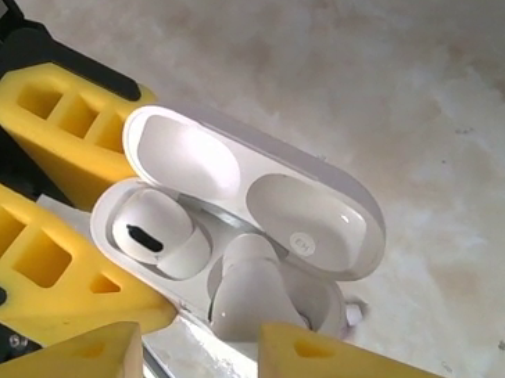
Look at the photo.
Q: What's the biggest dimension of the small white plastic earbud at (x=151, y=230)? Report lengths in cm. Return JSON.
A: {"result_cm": 2.2}
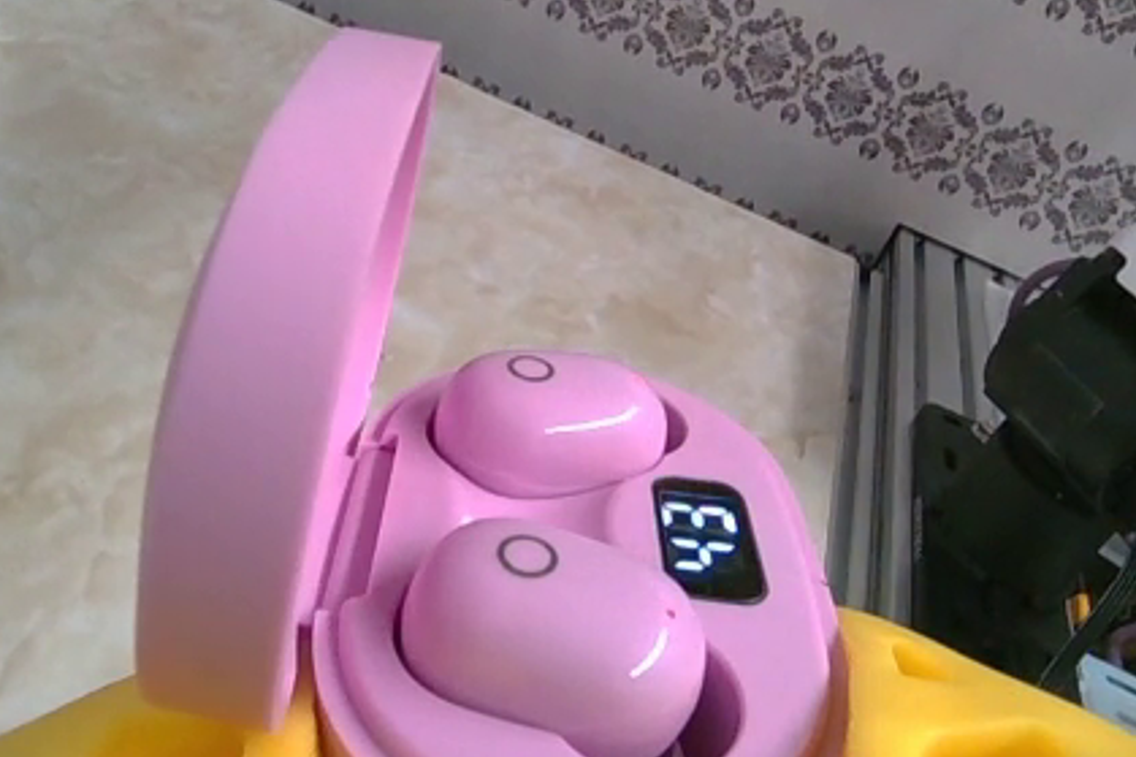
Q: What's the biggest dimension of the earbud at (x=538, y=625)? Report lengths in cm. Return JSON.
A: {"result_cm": 2.1}
